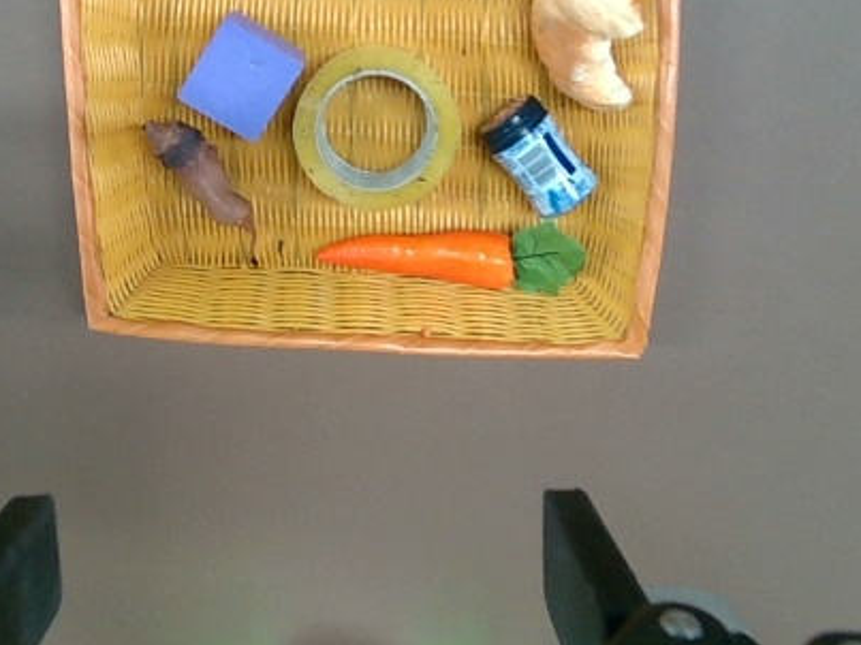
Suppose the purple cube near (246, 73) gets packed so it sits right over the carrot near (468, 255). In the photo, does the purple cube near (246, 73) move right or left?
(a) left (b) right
(b) right
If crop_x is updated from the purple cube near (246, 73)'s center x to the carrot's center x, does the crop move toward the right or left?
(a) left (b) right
(b) right
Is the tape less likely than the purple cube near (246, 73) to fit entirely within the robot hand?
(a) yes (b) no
(a) yes
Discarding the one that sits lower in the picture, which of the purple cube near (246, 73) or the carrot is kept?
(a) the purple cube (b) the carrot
(a) the purple cube
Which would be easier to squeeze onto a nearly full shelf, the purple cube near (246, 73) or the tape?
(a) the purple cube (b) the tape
(a) the purple cube
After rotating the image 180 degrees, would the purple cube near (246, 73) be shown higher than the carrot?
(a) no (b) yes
(a) no
